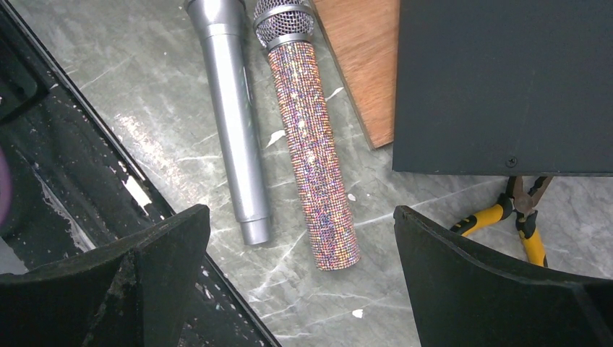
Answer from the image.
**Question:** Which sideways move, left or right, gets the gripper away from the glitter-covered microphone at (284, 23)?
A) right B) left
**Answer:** A) right

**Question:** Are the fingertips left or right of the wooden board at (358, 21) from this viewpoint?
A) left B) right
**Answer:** A) left

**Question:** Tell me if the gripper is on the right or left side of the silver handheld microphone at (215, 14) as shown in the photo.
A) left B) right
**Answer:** B) right

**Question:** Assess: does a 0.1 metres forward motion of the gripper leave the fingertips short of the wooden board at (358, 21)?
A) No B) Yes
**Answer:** B) Yes

